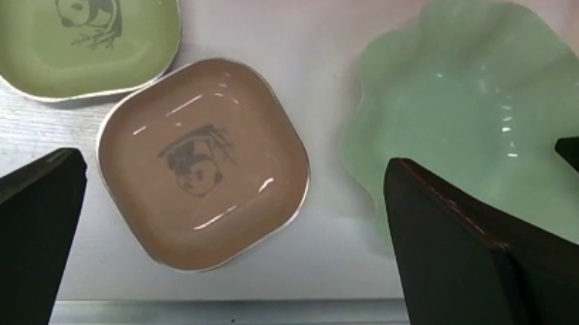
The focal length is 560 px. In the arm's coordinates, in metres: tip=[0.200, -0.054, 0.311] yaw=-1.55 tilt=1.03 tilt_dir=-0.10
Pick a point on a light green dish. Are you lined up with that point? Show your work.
Light green dish: at (473, 90)
Going straight down, the gripper lands at: (174, 174)
Error right in the image ≈ 0.263 m
Error up in the image ≈ 0.078 m
Image right, in the arm's axes = (cos(yaw), sin(yaw)) = (cos(-1.55), sin(-1.55)) = (0.021, -1.000)
Image up, in the arm's axes = (-sin(yaw), cos(yaw)) = (1.000, 0.021)
Move = error right × image right + error up × image up = 0.263 × (0.021, -1.000) + 0.078 × (1.000, 0.021) = (0.084, -0.261) m
Goal = tip + move = (0.200, -0.054) + (0.084, -0.261) = (0.284, -0.315) m
Length of the move = √(0.084² + (-0.261)²) = 0.274 m
Lined up (within 0.02 m)? 0.274 ≥ 0.02, so no
